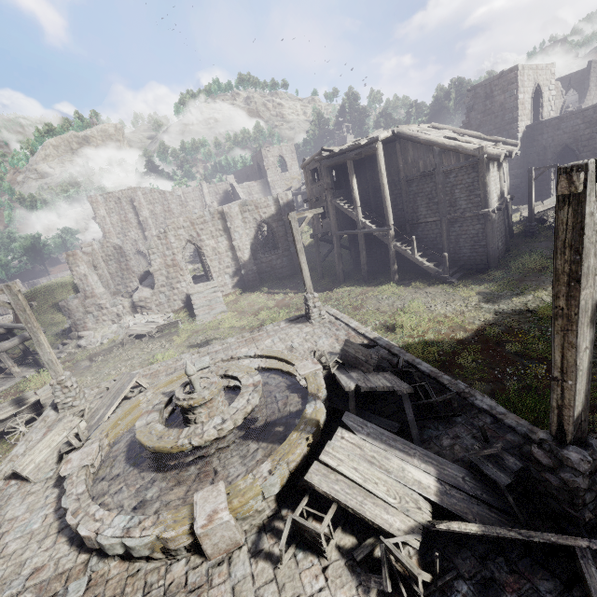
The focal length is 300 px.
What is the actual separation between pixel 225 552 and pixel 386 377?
4.88 m

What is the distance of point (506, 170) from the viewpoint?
64.7ft

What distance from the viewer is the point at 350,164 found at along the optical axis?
65.9 feet

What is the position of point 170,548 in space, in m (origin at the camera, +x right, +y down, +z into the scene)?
(-2.04, 3.99, 4.76)

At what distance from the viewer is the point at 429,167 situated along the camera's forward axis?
736 inches

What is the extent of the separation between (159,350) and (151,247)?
33.0 feet

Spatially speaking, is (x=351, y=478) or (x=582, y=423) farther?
(x=351, y=478)

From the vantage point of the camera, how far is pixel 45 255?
68.4m

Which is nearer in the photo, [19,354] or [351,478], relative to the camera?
[351,478]

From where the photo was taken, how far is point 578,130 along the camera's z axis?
22.9 metres

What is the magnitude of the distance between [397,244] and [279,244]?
11914 mm

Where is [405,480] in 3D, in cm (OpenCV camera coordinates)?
(173, 295, 483)

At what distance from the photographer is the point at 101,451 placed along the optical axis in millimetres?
7348

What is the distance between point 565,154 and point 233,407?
1392 inches

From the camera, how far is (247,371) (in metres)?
8.24

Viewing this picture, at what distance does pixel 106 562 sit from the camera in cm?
517

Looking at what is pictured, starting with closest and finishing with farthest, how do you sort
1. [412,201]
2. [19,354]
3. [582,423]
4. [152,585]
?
[582,423], [152,585], [412,201], [19,354]

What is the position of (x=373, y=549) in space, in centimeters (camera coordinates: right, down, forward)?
(111, 371, 440)

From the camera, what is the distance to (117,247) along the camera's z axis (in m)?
32.6

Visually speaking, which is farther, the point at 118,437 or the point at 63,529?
the point at 118,437

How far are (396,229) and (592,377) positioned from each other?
47.8 ft

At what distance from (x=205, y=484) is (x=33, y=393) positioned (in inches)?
547

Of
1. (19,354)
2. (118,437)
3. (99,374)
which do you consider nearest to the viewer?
(118,437)
